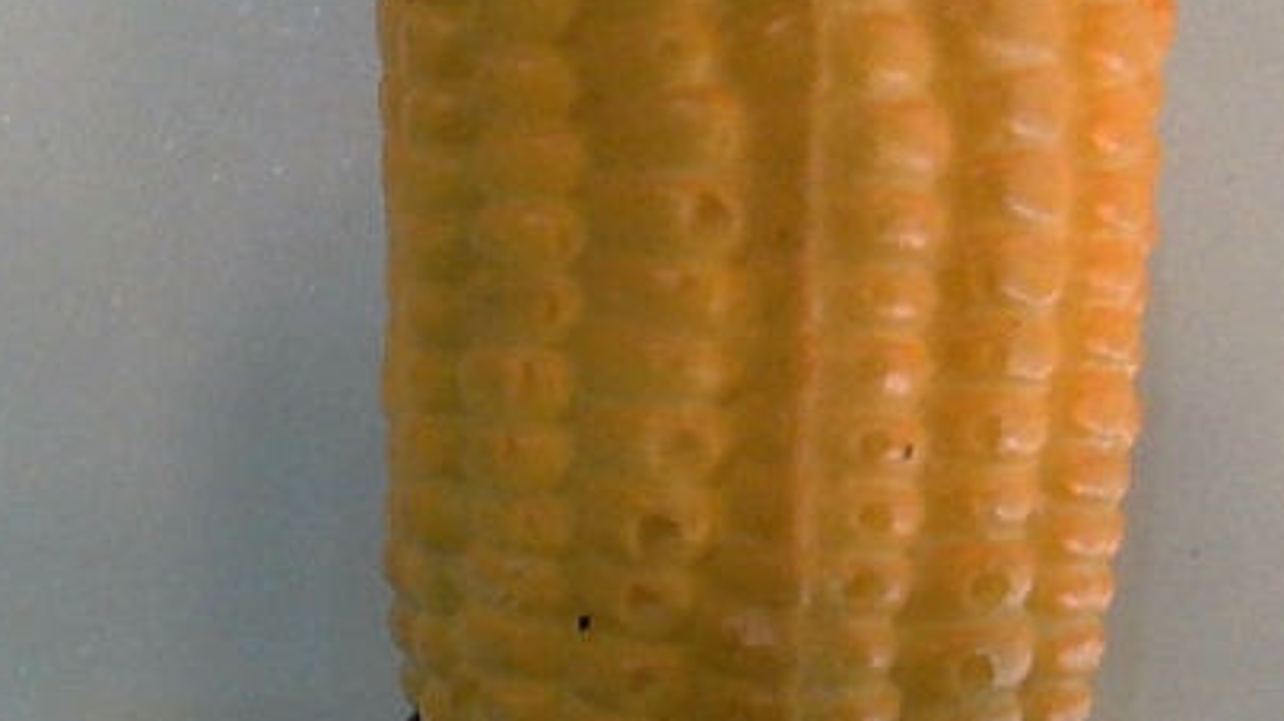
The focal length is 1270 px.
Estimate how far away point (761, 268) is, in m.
0.064
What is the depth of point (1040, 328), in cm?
6.6
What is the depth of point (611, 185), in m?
0.065
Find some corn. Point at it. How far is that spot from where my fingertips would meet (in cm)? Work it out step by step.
Where the fingertips would meet: pixel (719, 712), depth ≈ 10.0 cm
Corn: pixel (777, 287), depth ≈ 6.4 cm
Ahead = object depth − fingertip depth = 6.4 − 10.0 = -3.6 cm
Right of the fingertips ≈ 0.0 cm
Down from the fingertips ≈ -3.0 cm
Distance = √(ahead² + right² + down²) = √((-3.6)² + 0.0² + (-3.0)²) = 4.7 cm
